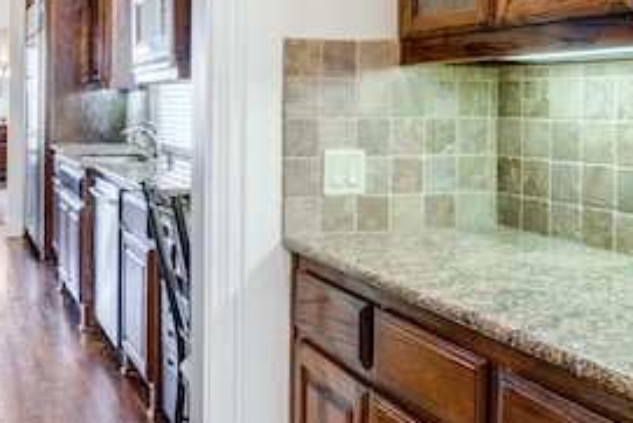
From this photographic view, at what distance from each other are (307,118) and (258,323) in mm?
523

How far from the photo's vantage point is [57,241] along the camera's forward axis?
5.34 meters

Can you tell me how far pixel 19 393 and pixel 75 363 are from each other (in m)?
0.46

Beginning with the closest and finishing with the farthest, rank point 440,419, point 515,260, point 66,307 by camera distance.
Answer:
point 440,419
point 515,260
point 66,307

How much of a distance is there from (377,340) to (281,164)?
536 millimetres

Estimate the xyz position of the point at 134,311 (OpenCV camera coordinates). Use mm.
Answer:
(-768, 418, 3374)

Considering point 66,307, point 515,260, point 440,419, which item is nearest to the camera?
point 440,419

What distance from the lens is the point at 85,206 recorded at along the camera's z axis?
428cm

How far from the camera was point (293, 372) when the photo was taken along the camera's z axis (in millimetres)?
2062

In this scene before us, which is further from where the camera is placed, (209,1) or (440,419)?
(209,1)

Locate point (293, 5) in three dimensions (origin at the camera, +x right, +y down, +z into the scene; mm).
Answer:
(-60, -511, 1983)

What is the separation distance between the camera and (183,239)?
2.33 m

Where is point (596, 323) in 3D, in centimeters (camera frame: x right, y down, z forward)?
(40, 16, 132)

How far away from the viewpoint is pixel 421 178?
7.07ft

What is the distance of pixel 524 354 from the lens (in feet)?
4.22

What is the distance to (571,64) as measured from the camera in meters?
2.01

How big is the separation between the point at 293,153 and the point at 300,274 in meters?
0.30

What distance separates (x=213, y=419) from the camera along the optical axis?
204 centimetres

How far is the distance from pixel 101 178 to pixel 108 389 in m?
1.00

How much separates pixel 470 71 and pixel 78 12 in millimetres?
4039

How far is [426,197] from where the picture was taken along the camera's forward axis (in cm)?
217

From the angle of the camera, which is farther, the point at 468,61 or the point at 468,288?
the point at 468,61
